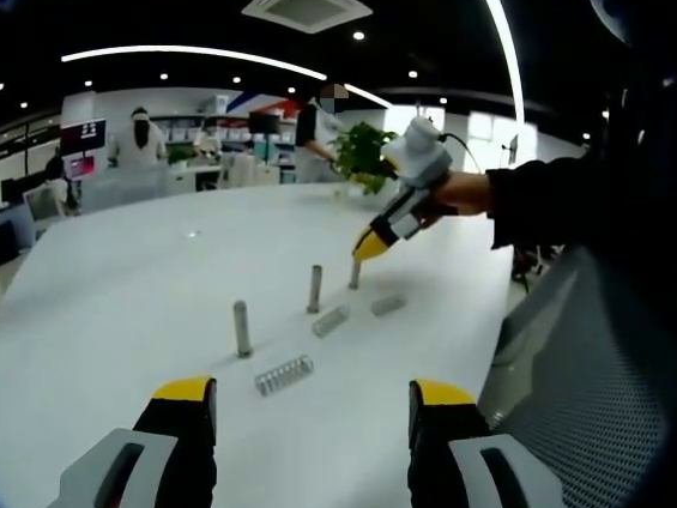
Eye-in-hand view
Looking at the spot at (361,242) and the spot at (316,245), what sits nearer the lens is the spot at (361,242).
The nearer to the camera, of the spot at (458,280) and the spot at (235,343), is the spot at (235,343).
From the spot at (354,201) to the spot at (458,280) it is 70.2cm.
Depth comparison of the spot at (507,265) and the spot at (354,201): the farther is the spot at (354,201).
Judging by eye, the spot at (337,397) is 18.8cm from the camera.
The vector from the spot at (337,397) to the spot at (316,245) has a length of 36.4cm.
